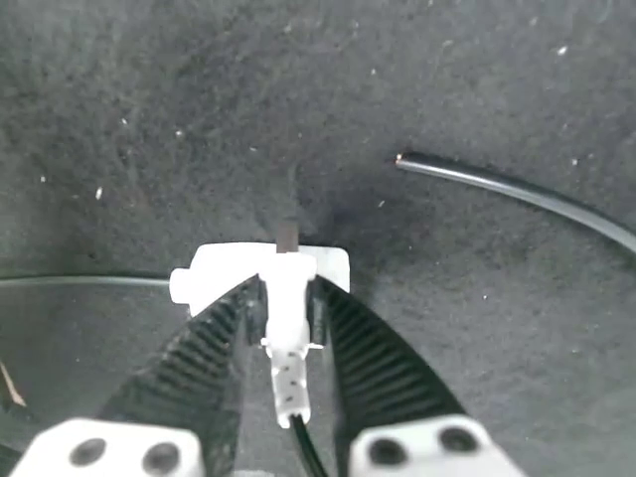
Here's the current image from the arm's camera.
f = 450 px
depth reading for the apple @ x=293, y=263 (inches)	not in frame
the plug @ x=286, y=369 camera distance (inches)	4.9
